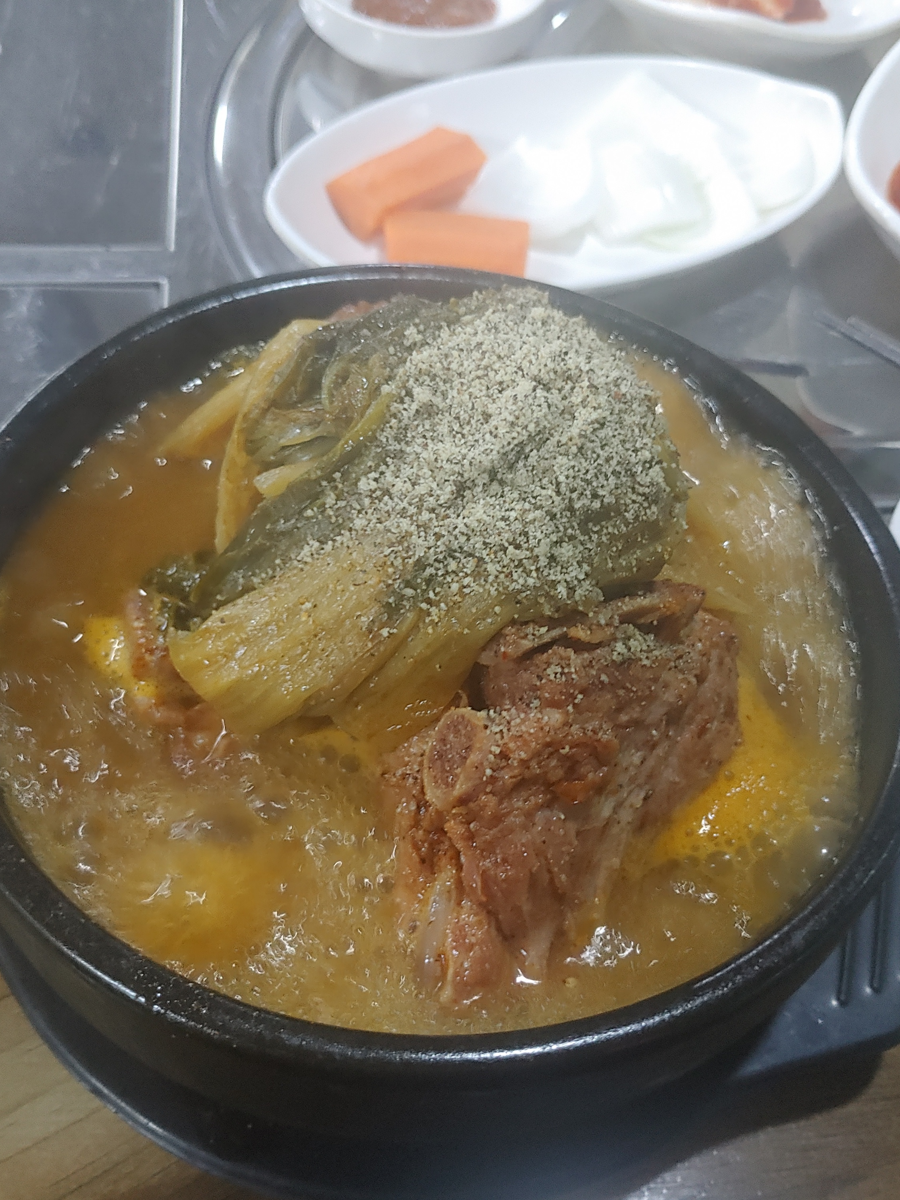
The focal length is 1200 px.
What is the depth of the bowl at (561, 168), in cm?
40.2
